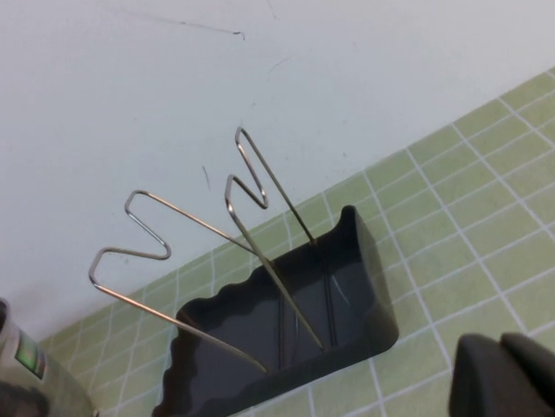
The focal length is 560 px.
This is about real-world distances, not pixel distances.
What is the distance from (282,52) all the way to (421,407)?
351 millimetres

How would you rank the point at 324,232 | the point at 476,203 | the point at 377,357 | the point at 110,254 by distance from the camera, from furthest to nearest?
1. the point at 110,254
2. the point at 324,232
3. the point at 476,203
4. the point at 377,357

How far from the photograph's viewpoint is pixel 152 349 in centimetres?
57.1

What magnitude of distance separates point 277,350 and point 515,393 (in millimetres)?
394

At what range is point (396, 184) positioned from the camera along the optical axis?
1.858 ft

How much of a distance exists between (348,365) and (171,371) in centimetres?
17.9

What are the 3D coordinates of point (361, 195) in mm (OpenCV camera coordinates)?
(87, -13, 586)

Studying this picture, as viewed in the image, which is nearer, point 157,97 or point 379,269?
point 379,269

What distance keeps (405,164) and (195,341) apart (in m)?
0.28

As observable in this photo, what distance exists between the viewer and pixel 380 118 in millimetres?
594

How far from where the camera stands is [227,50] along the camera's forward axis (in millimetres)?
552

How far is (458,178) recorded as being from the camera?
52.0 cm

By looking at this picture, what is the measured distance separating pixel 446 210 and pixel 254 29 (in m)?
0.25

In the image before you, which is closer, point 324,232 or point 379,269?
point 379,269

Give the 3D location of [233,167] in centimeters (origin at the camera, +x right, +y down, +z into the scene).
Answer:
(-4.9, -4.5, 62.4)

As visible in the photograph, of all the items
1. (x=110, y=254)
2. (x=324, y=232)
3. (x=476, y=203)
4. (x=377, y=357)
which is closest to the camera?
(x=377, y=357)

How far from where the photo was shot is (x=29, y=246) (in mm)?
670

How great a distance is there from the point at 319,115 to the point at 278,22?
0.10m

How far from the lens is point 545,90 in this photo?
55.7 cm

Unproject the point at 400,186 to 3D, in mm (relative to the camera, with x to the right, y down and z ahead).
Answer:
(122, -22, 560)

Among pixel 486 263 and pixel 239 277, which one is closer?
pixel 486 263

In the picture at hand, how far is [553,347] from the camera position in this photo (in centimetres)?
34.0

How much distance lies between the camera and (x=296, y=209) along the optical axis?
2.087 ft
